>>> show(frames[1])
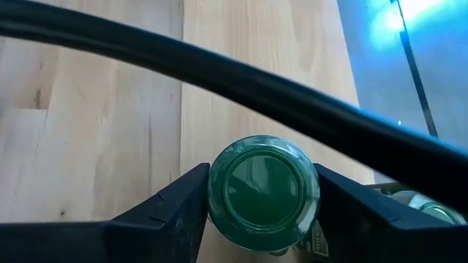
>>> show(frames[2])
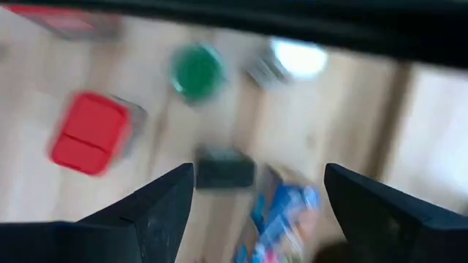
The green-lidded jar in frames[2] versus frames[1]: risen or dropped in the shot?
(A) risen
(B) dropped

(A) risen

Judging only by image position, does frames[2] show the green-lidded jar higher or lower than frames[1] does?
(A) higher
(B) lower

(A) higher

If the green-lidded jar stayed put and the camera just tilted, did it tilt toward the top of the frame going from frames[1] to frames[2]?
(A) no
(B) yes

(A) no

